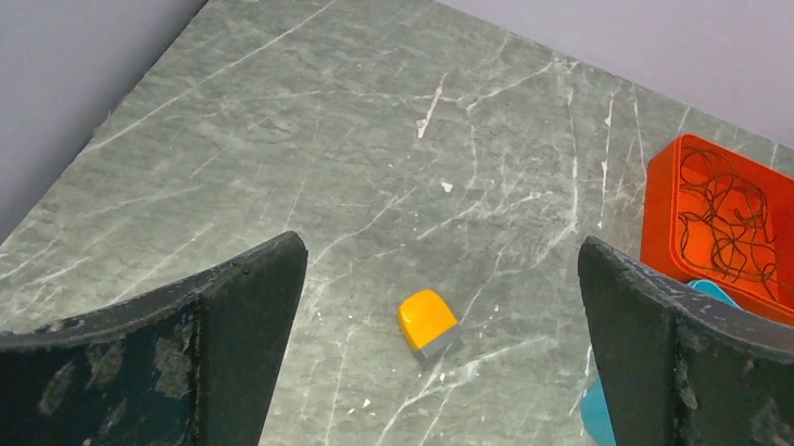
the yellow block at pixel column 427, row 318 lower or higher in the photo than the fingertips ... lower
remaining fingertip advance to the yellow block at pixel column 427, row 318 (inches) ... 3
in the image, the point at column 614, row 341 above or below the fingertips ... below
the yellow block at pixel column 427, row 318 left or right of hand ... left
